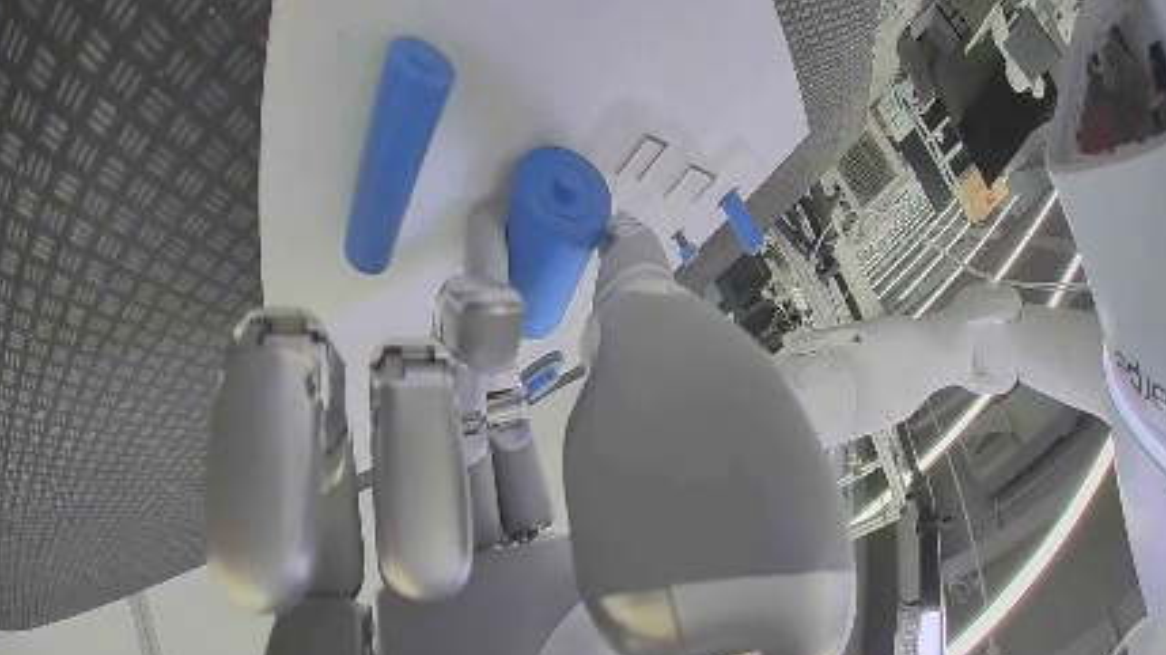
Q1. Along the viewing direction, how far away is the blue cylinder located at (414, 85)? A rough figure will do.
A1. 6 cm

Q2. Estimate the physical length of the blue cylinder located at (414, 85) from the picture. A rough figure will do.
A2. 5 cm

